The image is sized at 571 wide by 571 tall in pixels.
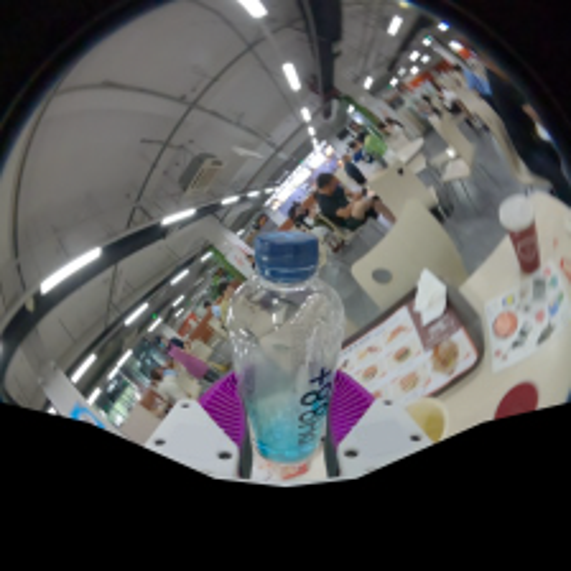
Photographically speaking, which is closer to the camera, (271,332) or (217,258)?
(271,332)

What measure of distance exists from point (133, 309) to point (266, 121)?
6129 millimetres

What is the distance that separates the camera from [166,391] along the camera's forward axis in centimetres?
268.8

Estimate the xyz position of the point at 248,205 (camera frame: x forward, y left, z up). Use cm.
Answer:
(707.0, 128.5, 264.7)

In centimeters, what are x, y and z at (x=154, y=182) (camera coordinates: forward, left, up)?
(329.4, 248.6, 191.1)

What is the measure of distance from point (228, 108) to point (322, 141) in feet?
13.35

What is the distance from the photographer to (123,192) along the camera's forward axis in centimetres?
277.3

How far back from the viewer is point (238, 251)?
690.7 cm

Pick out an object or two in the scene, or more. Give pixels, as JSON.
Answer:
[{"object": "table", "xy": [465, 398]}]

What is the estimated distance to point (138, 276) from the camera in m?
5.17

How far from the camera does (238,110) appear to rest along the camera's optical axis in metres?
3.34

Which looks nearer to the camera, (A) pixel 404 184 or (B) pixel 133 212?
(A) pixel 404 184

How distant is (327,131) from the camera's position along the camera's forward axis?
5927 mm

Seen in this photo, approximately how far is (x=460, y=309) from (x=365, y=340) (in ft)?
0.89

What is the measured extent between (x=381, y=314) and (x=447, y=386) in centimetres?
29.8

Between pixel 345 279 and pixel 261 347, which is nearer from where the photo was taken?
pixel 261 347

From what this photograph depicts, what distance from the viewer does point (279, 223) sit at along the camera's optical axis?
689.9 centimetres

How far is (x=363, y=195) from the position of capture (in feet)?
7.24
